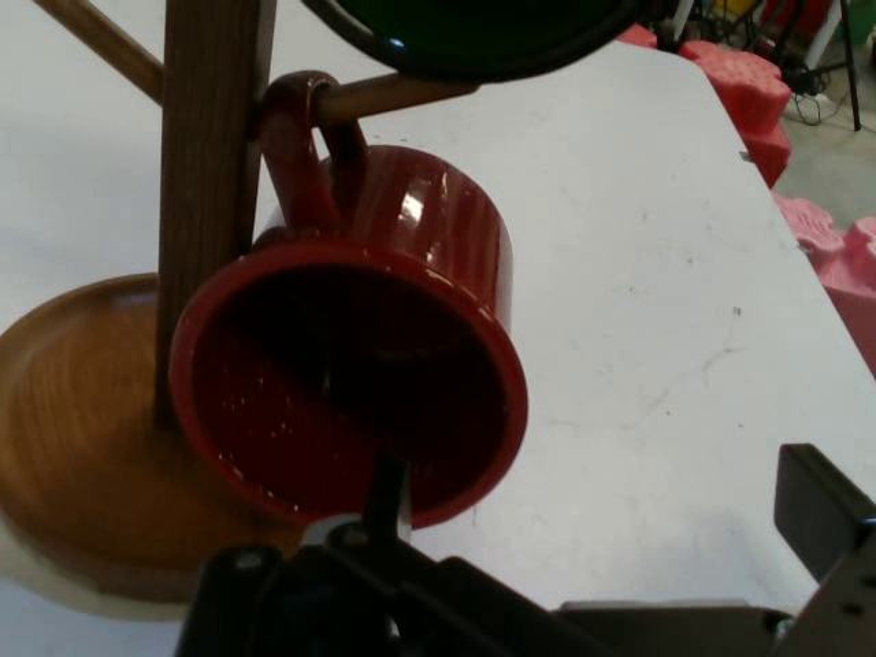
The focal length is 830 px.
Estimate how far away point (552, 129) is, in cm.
60.9
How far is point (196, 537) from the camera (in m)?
0.270
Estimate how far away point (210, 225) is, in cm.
24.1
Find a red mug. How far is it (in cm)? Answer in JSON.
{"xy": [351, 341], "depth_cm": 31.0}
